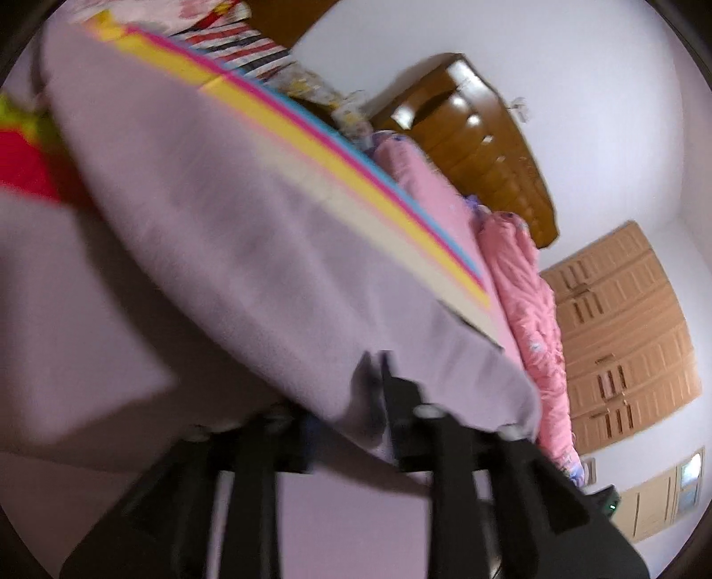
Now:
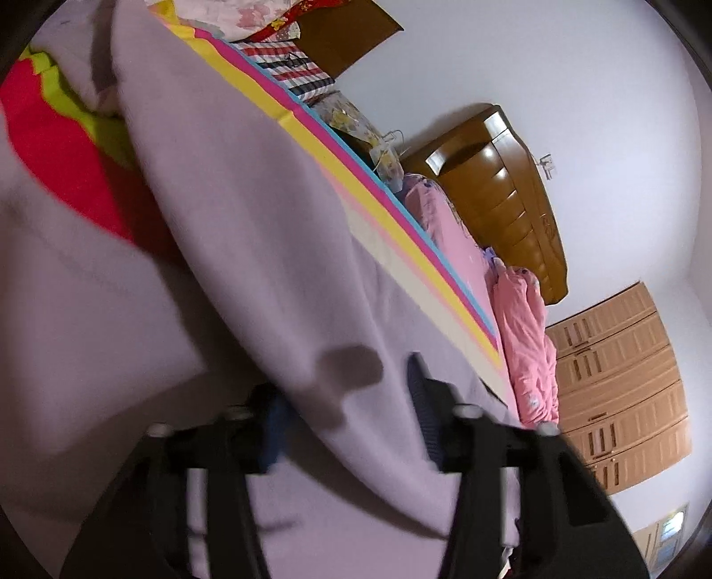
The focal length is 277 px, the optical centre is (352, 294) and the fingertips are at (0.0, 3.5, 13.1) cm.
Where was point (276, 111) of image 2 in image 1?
[199, 79]
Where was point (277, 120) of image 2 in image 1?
[200, 86]
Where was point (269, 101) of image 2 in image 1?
[194, 72]
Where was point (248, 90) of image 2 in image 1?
[173, 67]
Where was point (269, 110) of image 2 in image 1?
[191, 79]
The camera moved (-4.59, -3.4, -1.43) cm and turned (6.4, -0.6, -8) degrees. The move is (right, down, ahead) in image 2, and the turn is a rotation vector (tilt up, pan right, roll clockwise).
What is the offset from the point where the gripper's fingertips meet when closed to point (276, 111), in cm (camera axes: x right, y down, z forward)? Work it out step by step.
Same point in image 1: (199, 79)
Lens distortion: too large to triangulate
Estimated depth ≈ 22.7 cm
Right of the camera ≈ -7.8 cm
Down from the camera ≈ -18.6 cm
Offset = (right, down, depth) - fingertips = (-7.8, -18.6, 22.7) - (0.0, 3.5, 13.1) = (-7.8, -22.1, 9.6) cm
Between the fingers? no
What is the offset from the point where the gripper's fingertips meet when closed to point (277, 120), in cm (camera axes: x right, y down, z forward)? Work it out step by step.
Same point in image 1: (200, 86)
Lens distortion: too large to triangulate
Estimated depth ≈ 22.4 cm
Right of the camera ≈ -7.3 cm
Down from the camera ≈ -17.0 cm
Offset = (right, down, depth) - fingertips = (-7.3, -17.0, 22.4) - (0.0, 3.5, 13.1) = (-7.3, -20.5, 9.3) cm
Between the fingers? no
